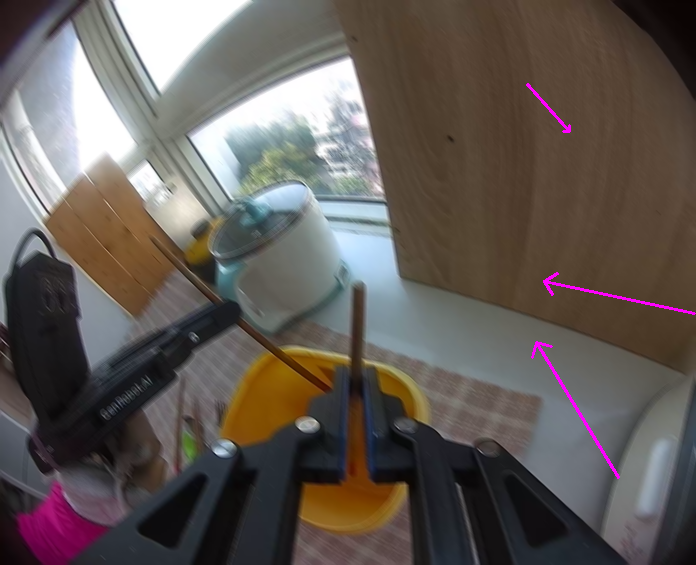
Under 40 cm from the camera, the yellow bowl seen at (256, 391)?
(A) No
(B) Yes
(B) Yes
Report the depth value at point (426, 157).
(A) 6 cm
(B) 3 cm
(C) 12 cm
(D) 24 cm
(D) 24 cm
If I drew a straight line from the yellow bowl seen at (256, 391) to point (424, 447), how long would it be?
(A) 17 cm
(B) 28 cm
(A) 17 cm
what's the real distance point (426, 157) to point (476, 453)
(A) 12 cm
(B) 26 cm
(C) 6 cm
(B) 26 cm
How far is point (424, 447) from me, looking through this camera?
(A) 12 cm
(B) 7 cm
(B) 7 cm
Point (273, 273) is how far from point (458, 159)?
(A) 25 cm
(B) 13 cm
(A) 25 cm
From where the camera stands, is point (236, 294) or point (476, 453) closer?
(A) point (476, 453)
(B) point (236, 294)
(A) point (476, 453)
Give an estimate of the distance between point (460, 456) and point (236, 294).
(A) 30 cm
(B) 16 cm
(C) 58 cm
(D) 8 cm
(A) 30 cm
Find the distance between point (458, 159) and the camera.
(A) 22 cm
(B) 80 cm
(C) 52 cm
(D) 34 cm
(A) 22 cm
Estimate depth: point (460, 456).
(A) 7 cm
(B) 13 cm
(A) 7 cm
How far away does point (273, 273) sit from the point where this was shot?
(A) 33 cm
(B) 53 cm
(A) 33 cm
